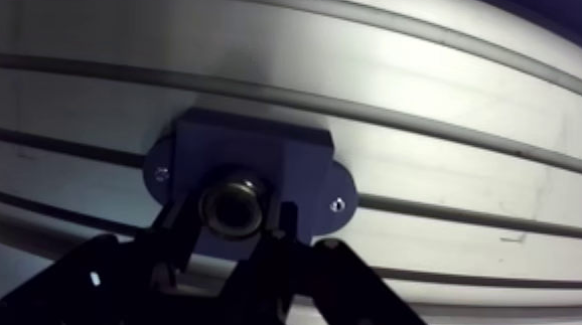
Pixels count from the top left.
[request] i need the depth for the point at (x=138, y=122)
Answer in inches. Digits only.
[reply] 7.9
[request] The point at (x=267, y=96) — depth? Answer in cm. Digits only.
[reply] 19.7
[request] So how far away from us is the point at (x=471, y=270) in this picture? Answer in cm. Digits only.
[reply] 23.7
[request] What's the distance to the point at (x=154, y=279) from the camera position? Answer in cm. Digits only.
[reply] 11.1
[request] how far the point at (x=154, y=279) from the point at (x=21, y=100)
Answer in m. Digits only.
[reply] 0.167
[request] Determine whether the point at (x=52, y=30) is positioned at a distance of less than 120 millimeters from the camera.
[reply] no
